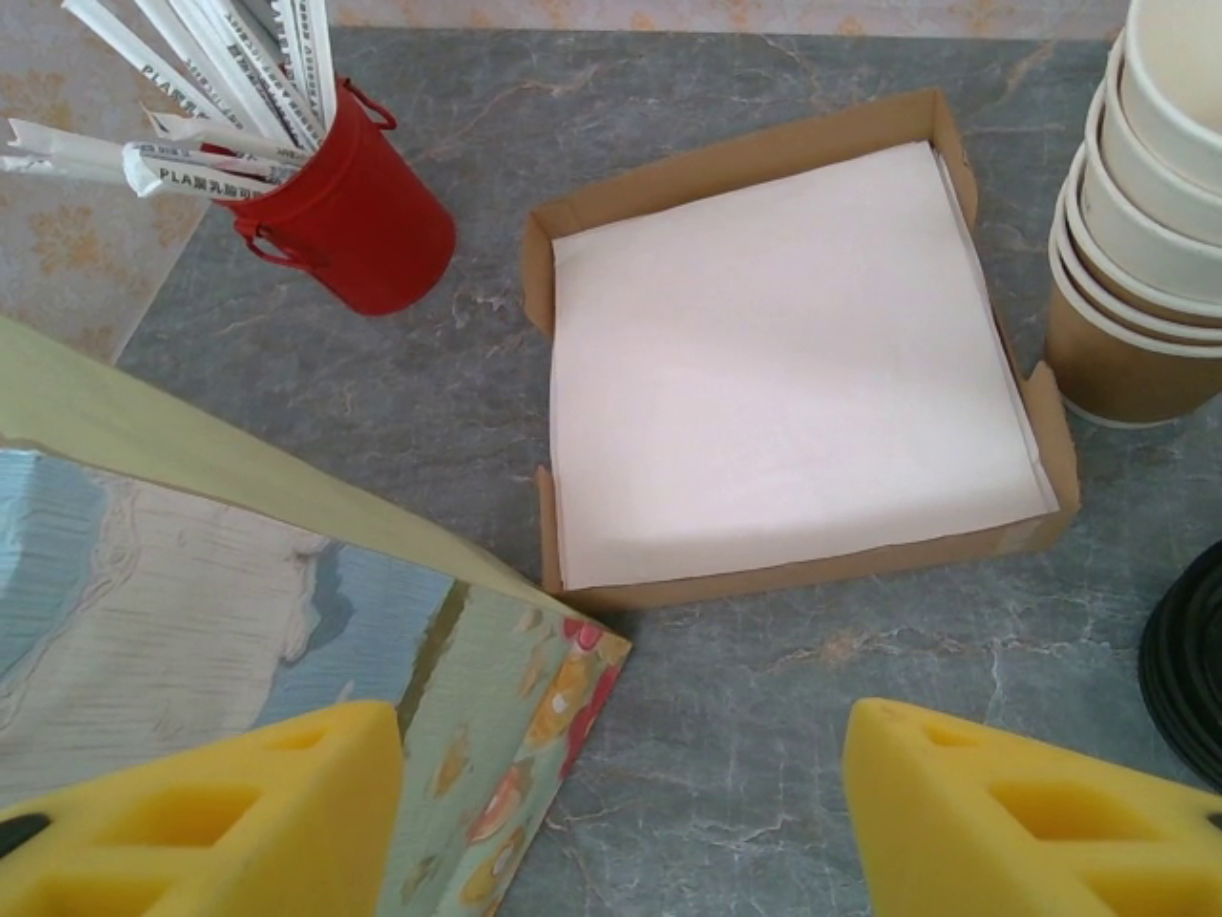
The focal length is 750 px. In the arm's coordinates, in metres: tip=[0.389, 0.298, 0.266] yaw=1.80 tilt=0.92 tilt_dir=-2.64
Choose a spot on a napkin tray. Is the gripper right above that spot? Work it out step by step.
Napkin tray: pixel (802, 570)
Where the gripper would land: (817, 768)
Gap right in the image ≈ 0.005 m (measured parallel to the ground, though from here the point appears left of the landing spot)
Gap up in the image ≈ 0.072 m
Image right, in the arm's axes = (cos(yaw), sin(yaw)) = (cos(1.80), sin(1.80)) = (-0.227, 0.974)
Image up, in the arm's axes = (-sin(yaw), cos(yaw)) = (-0.974, -0.227)
Move = gap right * image right + gap up * image up = 0.005 * (-0.227, 0.974) + 0.072 * (-0.974, -0.227) = (-0.071, -0.011) m
Goal = tip + move = (0.389, 0.298) + (-0.071, -0.011) = (0.318, 0.287) m
Length of the move = sqrt((-0.071)^2 + (-0.011)^2) = 0.072 m
Lined up (within 0.02 m)? 0.072 >= 0.02, so no
